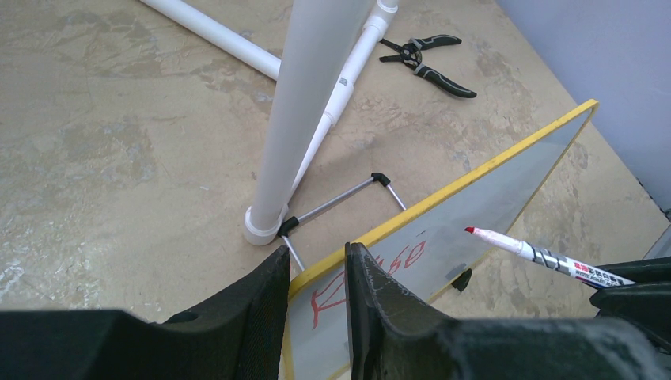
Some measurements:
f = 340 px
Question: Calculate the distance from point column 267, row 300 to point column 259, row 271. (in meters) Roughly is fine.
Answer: 0.02

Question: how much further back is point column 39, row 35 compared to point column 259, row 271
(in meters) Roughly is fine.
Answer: 0.25

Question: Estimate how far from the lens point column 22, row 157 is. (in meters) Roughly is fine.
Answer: 0.31

